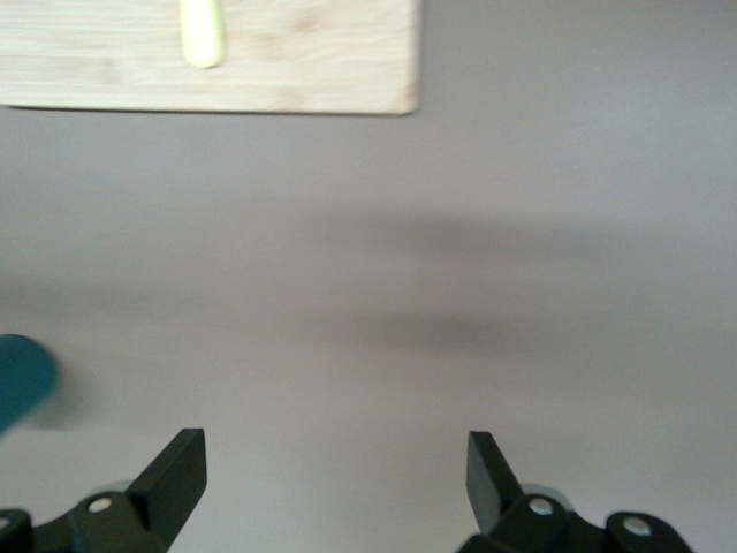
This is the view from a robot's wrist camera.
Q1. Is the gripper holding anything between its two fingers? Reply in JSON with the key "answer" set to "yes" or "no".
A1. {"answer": "no"}

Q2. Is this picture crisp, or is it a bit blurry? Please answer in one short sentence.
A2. The picture is a bit blurry.

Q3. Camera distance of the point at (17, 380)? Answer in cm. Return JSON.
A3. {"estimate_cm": 38.1}

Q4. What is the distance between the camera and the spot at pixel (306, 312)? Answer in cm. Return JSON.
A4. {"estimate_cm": 42.0}

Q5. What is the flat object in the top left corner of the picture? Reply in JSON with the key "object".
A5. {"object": "wooden board"}

